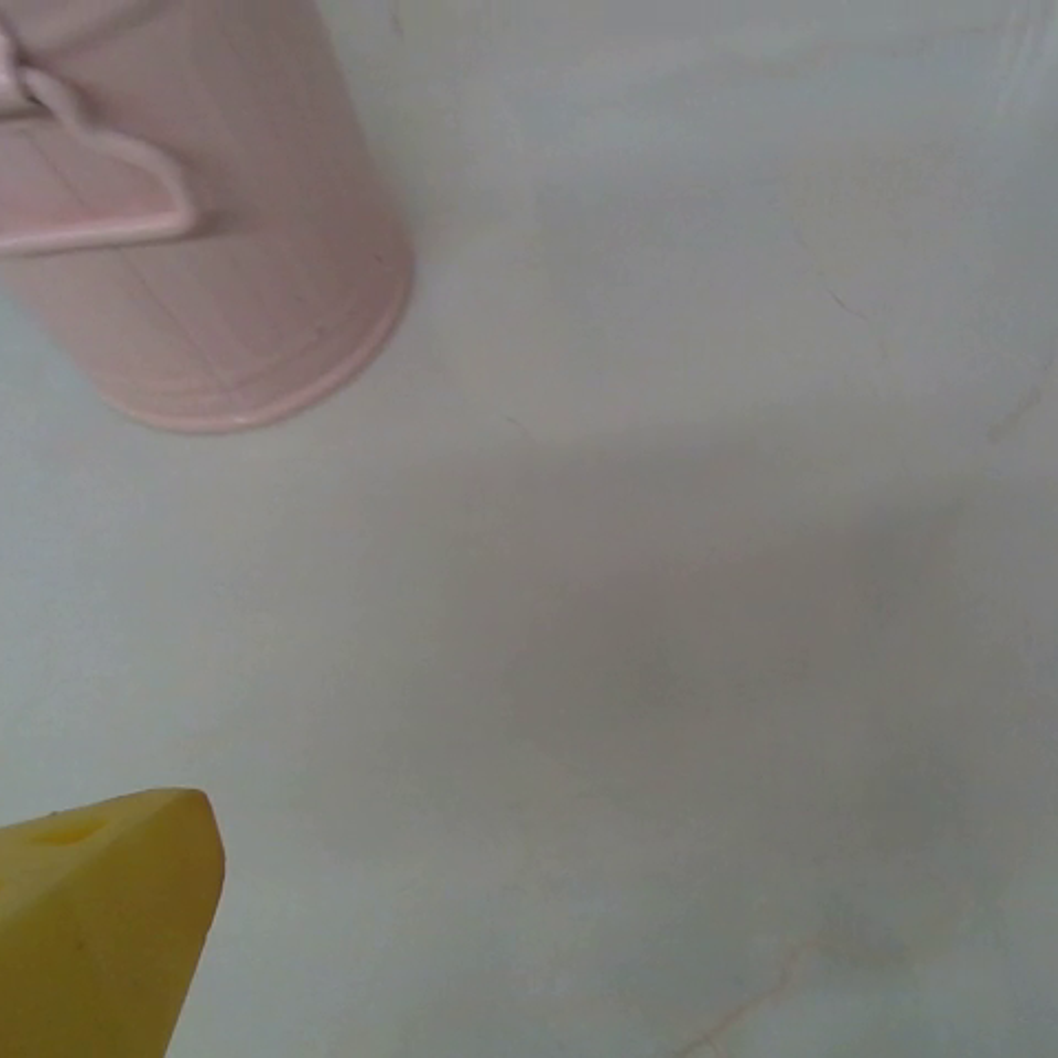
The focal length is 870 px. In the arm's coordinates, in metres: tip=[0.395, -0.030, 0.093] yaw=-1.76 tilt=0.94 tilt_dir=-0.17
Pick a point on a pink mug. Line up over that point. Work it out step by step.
Pink mug: at (179, 201)
Going straight down, the gripper lands at: (652, 894)
Offset right in the picture ≈ -0.082 m
Offset up in the picture ≈ 0.106 m
Picture right, in the arm's axes = (cos(yaw), sin(yaw)) = (cos(-1.76), sin(-1.76)) = (-0.188, -0.982)
Picture up, in the arm's axes = (-sin(yaw), cos(yaw)) = (0.982, -0.188)
Move = offset right × picture right + offset up × picture up = -0.082 × (-0.188, -0.982) + 0.106 × (0.982, -0.188) = (0.120, 0.061) m
Target = tip + move = (0.395, -0.030) + (0.120, 0.061) = (0.515, 0.031) m
Length of the move = √(0.120² + 0.061²) = 0.135 m
Lined up already (within 0.02 m)? 0.135 ≥ 0.02, so no
